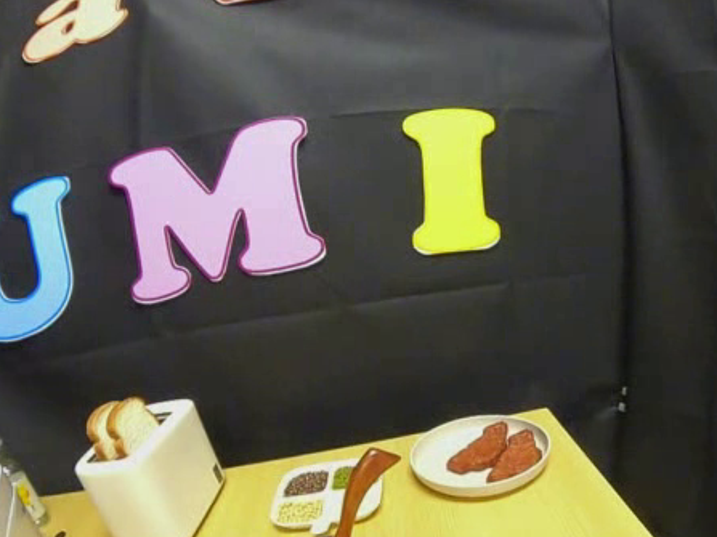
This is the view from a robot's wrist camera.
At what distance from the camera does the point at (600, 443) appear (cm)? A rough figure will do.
97 cm from the camera.
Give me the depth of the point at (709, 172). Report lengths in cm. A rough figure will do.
Maybe 71 cm.
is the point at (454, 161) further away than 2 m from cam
No.
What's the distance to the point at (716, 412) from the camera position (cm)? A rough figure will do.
The point at (716, 412) sits about 70 cm away.
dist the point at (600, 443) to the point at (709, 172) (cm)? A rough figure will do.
70 cm
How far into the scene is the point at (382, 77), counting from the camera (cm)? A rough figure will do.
The camera is 90 cm from the point at (382, 77).
